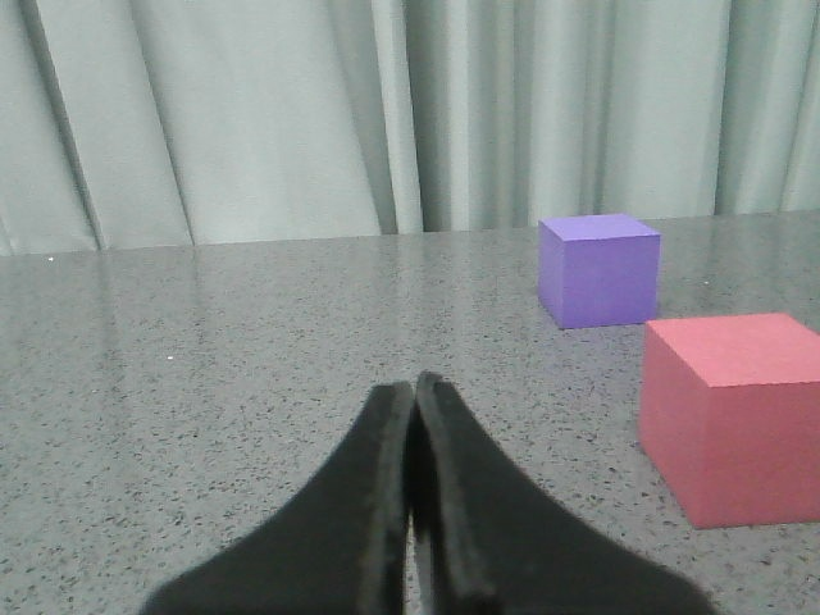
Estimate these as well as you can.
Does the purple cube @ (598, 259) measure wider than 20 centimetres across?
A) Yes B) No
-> B) No
